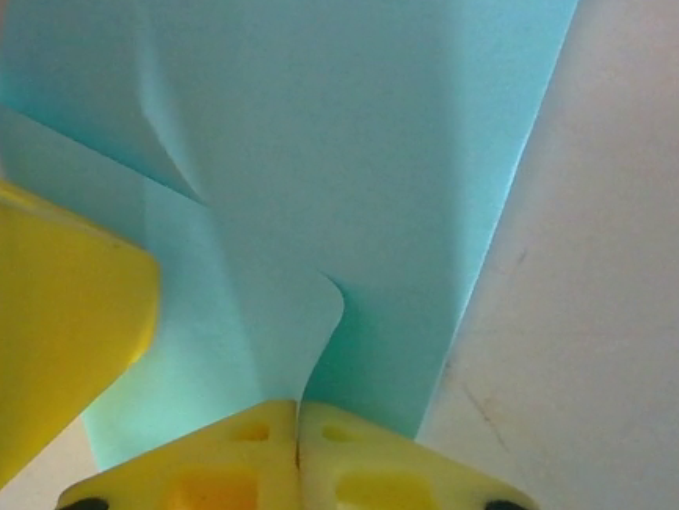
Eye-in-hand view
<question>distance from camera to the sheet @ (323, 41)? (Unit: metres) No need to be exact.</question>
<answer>0.09</answer>
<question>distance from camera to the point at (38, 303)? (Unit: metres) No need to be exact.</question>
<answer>0.07</answer>
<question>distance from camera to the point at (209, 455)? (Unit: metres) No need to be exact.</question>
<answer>0.07</answer>
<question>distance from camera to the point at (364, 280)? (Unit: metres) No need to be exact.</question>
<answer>0.09</answer>
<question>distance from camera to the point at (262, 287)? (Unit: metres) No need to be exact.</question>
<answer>0.10</answer>
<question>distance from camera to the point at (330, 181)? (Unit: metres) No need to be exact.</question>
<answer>0.09</answer>
